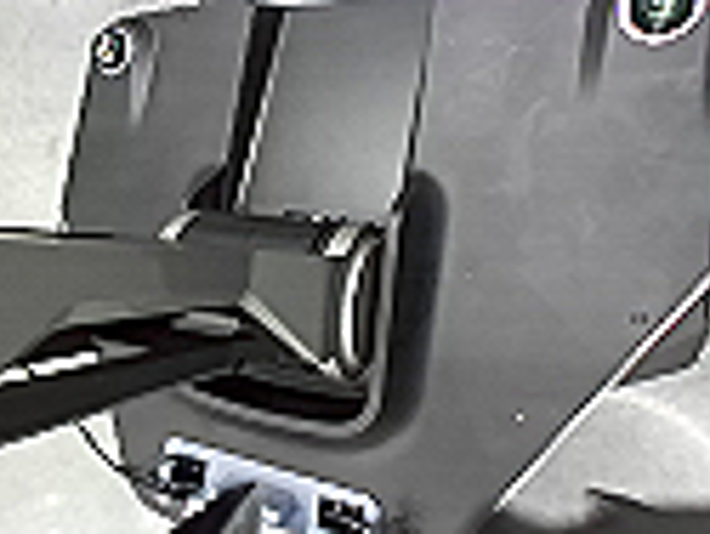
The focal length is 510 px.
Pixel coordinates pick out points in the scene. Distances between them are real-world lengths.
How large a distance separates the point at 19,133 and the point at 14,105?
0.204 feet

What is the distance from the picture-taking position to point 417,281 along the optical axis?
40.8cm

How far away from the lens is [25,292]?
0.167 meters

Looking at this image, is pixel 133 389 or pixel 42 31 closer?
pixel 133 389

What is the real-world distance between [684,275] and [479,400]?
0.166 meters

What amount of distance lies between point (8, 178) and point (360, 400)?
0.983 metres

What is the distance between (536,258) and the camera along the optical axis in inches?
15.23

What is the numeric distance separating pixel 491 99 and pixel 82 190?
1.506 feet

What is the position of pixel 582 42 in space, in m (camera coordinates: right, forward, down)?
(0.176, 0.397, -0.174)

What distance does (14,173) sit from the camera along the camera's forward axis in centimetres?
104.2

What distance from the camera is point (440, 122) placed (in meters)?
0.427

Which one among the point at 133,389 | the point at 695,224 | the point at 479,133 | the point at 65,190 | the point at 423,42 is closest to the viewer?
the point at 133,389

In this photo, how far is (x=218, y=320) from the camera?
29.5cm

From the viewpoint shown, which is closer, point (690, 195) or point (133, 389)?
point (133, 389)

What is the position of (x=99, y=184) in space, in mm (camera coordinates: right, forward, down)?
(-288, 577, -93)

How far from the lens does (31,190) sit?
3.349 ft

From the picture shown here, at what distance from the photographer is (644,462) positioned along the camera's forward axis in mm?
624

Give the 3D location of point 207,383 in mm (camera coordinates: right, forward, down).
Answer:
(-137, 477, 109)

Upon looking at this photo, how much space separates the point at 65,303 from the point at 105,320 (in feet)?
0.077

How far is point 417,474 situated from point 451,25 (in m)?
0.371

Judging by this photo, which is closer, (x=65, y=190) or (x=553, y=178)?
(x=553, y=178)

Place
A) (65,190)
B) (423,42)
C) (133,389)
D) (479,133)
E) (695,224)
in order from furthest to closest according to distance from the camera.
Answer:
(65,190), (423,42), (479,133), (695,224), (133,389)

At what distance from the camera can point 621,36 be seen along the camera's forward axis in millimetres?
387
